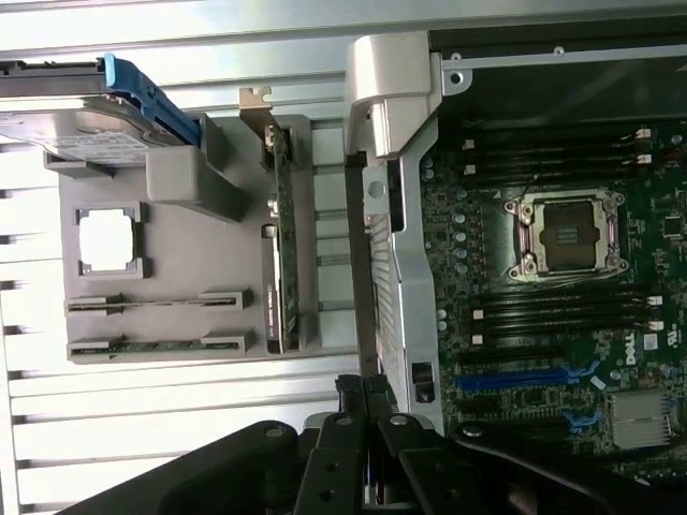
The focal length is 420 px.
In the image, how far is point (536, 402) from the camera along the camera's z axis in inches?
14.05

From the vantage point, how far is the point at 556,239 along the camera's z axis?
0.35 metres

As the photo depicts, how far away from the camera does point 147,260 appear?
361 mm

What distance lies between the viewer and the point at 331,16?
36.6cm

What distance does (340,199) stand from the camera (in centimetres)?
36.9

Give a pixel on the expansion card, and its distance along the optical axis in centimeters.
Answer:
(279, 259), 28.9 centimeters

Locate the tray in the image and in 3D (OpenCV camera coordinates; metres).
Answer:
(183,247), at (-0.136, -0.013, 0.361)

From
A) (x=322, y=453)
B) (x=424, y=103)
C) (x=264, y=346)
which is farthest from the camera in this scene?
(x=264, y=346)

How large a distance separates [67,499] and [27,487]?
3.7 cm

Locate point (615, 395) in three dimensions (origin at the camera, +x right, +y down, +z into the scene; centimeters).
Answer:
(23.2, 11.3, 35.4)

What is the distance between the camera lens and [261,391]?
37.0cm

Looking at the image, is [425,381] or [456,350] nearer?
[425,381]

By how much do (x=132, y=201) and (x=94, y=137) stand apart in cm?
9.0

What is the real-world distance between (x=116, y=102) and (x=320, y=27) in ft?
0.70

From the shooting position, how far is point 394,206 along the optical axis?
21.8cm

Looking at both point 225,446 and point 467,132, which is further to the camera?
point 467,132

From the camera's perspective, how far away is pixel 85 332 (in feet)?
1.19

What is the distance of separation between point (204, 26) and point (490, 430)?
0.39 meters

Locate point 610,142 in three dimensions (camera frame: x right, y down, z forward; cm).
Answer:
(22.3, -10.1, 34.9)
